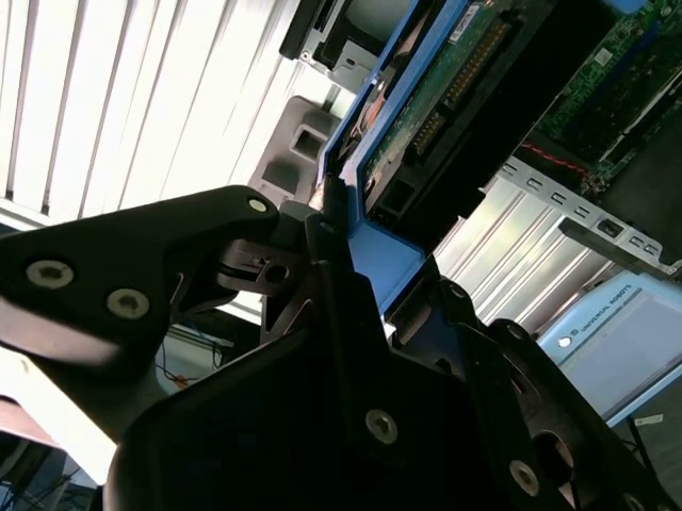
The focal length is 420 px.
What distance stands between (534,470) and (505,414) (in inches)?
0.44

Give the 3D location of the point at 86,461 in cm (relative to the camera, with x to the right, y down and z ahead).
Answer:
(-4.0, 3.3, 6.7)

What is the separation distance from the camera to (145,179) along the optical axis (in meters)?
0.470

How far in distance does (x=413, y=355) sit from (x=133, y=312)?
3.00 inches

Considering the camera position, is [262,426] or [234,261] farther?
[234,261]

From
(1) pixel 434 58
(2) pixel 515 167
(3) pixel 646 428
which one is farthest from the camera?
(3) pixel 646 428

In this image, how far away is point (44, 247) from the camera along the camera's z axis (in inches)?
2.75

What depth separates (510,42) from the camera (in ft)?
0.344

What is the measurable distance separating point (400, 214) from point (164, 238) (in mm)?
71

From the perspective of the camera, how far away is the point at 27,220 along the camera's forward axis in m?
0.500

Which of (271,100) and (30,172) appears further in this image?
(30,172)

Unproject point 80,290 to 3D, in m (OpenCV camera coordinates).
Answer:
(-0.041, 0.006, 0.066)

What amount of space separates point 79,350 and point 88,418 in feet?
0.033

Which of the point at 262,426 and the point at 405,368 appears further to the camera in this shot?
the point at 405,368

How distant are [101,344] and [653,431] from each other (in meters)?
2.491

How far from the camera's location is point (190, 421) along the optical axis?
5.9 cm

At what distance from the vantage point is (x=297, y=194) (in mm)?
465

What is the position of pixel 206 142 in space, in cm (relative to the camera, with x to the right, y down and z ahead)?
(-14.2, -11.8, 44.7)

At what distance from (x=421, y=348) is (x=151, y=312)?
73mm

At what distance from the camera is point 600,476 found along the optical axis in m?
0.087

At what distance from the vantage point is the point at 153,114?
432 mm

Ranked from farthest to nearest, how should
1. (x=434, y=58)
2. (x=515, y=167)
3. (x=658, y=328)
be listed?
(x=658, y=328), (x=515, y=167), (x=434, y=58)

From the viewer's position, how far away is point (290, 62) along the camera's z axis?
40.5 cm
